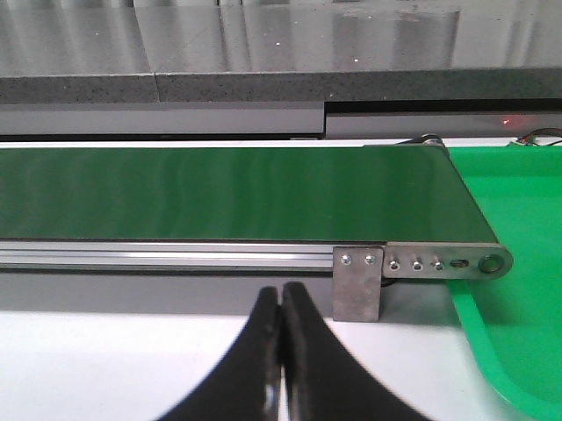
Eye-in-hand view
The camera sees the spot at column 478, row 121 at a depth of 0.584 metres.
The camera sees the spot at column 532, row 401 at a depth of 0.231 metres.
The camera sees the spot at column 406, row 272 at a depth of 0.289 metres.
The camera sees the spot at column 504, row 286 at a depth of 0.342 metres.
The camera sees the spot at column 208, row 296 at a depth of 0.351 metres.
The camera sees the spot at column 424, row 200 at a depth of 0.330 metres.
